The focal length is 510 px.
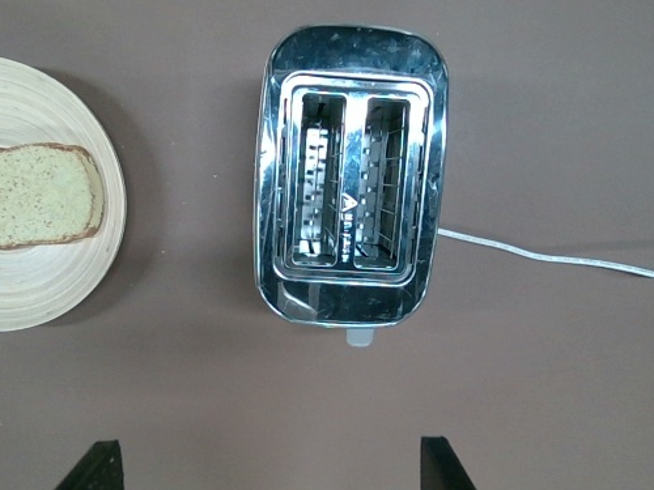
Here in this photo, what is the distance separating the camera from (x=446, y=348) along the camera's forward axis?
24.75 inches

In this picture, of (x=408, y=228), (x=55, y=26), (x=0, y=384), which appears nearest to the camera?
(x=408, y=228)

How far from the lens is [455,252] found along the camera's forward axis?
2.014 ft

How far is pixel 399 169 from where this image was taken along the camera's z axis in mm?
448

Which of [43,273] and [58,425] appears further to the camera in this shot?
[58,425]

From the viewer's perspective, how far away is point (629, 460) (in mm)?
663

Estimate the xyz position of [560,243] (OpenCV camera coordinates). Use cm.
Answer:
(28.0, -0.1, 62.0)

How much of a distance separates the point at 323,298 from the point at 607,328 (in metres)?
0.41

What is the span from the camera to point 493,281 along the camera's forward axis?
621mm

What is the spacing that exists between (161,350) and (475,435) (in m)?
0.41

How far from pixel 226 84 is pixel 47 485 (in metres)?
0.55

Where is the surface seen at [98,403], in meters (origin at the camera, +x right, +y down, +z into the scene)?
(-0.286, 0.198, 0.613)

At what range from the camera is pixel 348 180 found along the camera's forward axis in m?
0.42

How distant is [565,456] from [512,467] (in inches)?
2.79

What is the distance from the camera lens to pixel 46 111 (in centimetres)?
54.1

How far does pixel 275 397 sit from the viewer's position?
0.62m

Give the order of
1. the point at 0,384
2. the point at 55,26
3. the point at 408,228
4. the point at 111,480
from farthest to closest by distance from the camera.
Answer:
the point at 0,384, the point at 55,26, the point at 408,228, the point at 111,480

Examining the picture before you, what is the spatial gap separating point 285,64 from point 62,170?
0.971ft

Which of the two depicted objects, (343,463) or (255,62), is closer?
(255,62)

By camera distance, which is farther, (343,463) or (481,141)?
(343,463)

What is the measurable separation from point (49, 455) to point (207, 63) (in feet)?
1.72

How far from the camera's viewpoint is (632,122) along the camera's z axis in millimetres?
606

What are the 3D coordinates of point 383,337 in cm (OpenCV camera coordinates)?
(6.9, 11.4, 62.3)
